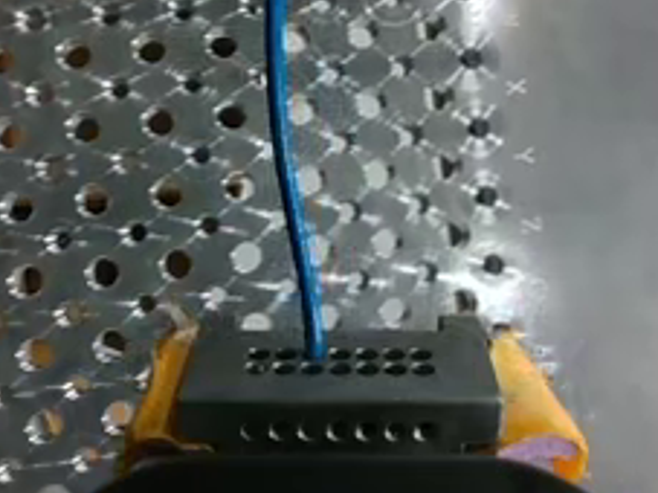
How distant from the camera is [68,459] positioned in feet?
0.779

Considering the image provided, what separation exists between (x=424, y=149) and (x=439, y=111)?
1.2 centimetres

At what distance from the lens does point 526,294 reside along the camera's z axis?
0.254 m

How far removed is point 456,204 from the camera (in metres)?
0.251

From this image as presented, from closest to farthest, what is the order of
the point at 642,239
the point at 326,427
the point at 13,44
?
the point at 326,427, the point at 13,44, the point at 642,239

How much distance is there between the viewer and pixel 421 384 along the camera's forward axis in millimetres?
108

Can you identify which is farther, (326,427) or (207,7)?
(207,7)

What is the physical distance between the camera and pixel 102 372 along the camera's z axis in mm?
239

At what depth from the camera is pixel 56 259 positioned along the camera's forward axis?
237 millimetres

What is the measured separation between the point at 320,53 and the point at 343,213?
0.045 meters

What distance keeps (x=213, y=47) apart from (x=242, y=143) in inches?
1.10

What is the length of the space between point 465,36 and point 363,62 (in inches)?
1.21

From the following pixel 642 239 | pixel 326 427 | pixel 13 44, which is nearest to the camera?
pixel 326 427

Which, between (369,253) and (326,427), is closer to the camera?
(326,427)

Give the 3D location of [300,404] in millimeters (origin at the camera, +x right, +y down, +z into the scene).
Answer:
(-3, 19, 103)

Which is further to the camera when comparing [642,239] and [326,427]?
[642,239]

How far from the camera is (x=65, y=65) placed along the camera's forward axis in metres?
0.237

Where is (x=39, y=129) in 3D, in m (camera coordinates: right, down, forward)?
(-0.078, -0.032, 0.236)

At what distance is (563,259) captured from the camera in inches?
10.03

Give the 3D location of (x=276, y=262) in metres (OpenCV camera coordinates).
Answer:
(-0.015, 0.004, 0.244)

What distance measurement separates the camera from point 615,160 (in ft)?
0.842

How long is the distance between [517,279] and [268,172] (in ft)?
0.257

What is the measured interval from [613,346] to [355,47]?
0.376 ft
